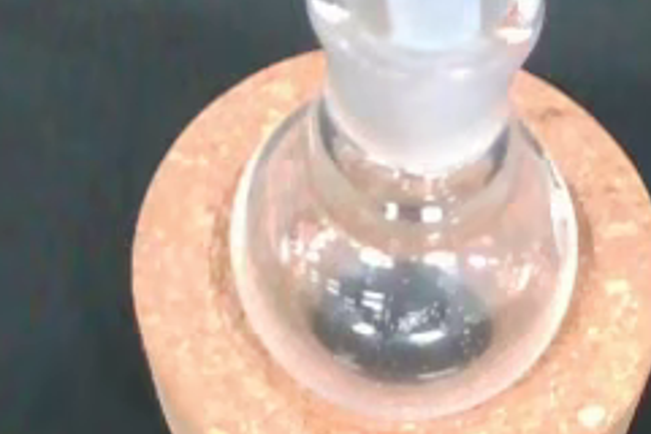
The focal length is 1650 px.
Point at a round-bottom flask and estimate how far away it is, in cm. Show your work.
Location: (402, 218)
Opposite edges: (250, 168), (551, 168)
Size in the image = 551 - 250 = 301 px
Physical size ≈ 4.3 cm
Depth = focal length · physical size / size in the image = 1650 · 4.3 / 301 = 23.6 cm
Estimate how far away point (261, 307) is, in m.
0.24
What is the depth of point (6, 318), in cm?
26.3
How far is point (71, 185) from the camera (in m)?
0.27
